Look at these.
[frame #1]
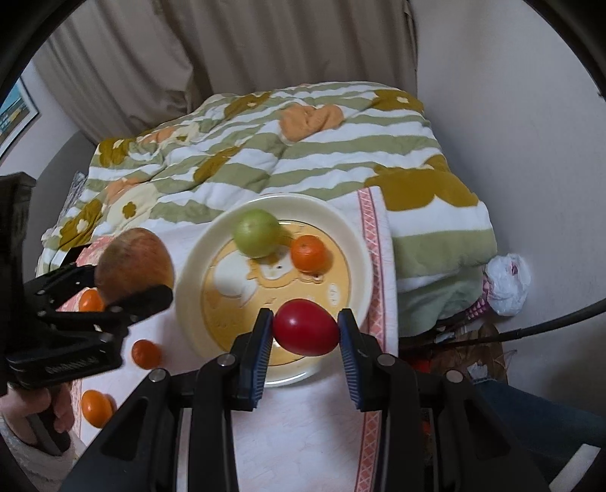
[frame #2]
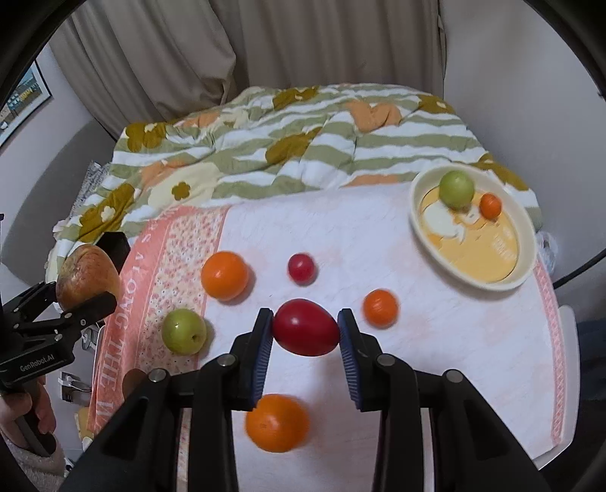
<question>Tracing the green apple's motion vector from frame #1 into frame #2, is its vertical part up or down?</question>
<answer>Down</answer>
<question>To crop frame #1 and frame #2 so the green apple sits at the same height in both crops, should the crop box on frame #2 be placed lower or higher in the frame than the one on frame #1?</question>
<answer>Lower</answer>
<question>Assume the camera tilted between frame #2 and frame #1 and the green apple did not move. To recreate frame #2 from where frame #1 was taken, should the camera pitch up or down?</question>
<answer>Up</answer>
